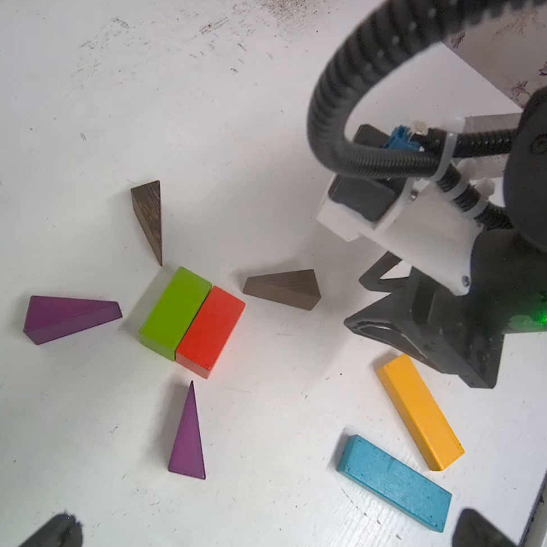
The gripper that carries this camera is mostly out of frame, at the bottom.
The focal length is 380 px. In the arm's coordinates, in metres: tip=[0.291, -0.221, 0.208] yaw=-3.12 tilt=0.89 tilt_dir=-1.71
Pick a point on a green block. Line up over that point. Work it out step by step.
Green block: pixel (174, 310)
Where the gripper would land: (215, 503)
Offset right in the image ~ -0.039 m
Offset up in the image ~ 0.126 m
Image right, in the arm's axes = (cos(yaw), sin(yaw)) = (cos(-3.12), sin(-3.12)) = (-1.000, -0.022)
Image up, in the arm's axes = (-sin(yaw), cos(yaw)) = (0.022, -1.000)
Move = offset right * image right + offset up * image up = -0.039 * (-1.000, -0.022) + 0.126 * (0.022, -1.000) = (0.042, -0.125) m
New position = tip + move = (0.291, -0.221) + (0.042, -0.125) = (0.333, -0.346) m
Distance to move = sqrt(0.042**2 + (-0.125)**2) = 0.132 m
Lined up already (within 0.02 m)? 0.132 >= 0.02, so no
